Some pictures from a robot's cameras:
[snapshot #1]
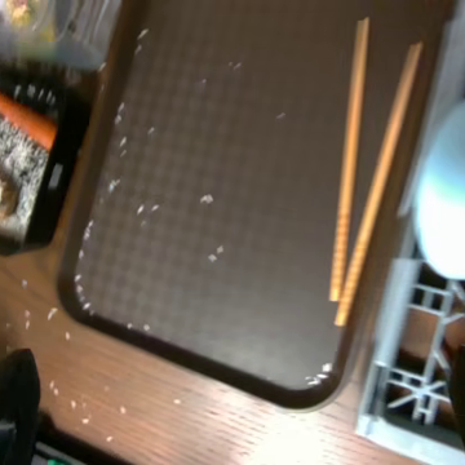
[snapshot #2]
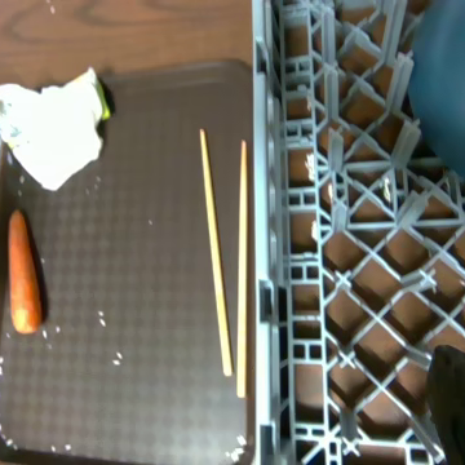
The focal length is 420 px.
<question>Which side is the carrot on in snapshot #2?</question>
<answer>Left.</answer>
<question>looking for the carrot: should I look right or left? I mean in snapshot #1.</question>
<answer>Left.</answer>
